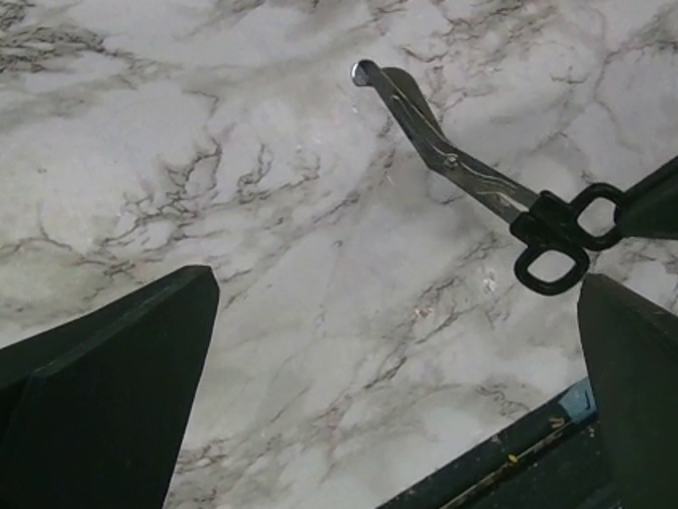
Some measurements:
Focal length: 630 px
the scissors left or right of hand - right
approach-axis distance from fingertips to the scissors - 9 cm
